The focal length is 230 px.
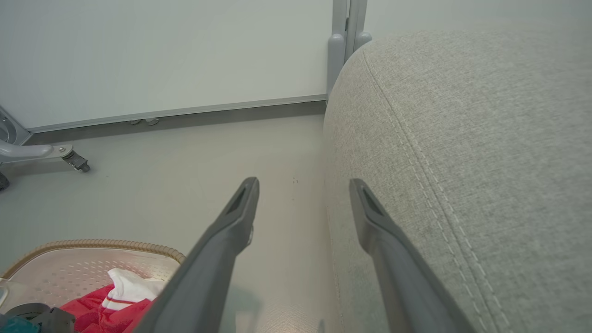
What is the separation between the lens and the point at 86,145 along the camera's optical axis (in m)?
0.689

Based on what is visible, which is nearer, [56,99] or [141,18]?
[141,18]

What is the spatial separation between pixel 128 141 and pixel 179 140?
170 millimetres

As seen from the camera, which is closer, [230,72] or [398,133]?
[398,133]

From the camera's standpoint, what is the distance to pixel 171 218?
501mm

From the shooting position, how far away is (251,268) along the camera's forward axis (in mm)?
421

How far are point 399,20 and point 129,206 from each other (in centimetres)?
77.5

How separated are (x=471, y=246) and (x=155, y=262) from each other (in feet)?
1.195

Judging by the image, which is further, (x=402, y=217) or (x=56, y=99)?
(x=56, y=99)

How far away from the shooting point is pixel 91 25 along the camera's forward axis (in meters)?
0.471

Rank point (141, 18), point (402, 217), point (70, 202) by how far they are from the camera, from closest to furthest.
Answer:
point (402, 217), point (141, 18), point (70, 202)

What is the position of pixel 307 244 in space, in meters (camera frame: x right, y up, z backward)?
(0.023, -0.153, -0.444)

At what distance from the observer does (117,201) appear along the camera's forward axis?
54.2 cm

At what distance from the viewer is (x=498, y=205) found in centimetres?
11.0

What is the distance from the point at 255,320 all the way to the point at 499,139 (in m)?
0.404

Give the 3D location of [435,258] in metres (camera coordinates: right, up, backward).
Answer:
(0.072, -0.048, -0.116)

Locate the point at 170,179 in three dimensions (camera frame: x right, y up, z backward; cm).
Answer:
(-32.2, -3.4, -57.6)

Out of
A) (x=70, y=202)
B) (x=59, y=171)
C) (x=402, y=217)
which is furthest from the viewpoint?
(x=59, y=171)

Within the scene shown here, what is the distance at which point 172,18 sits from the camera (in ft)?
1.578

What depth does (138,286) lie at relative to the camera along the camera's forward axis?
0.307m

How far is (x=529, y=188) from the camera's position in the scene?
107mm

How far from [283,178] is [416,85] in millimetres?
403

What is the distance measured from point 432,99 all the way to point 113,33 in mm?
656
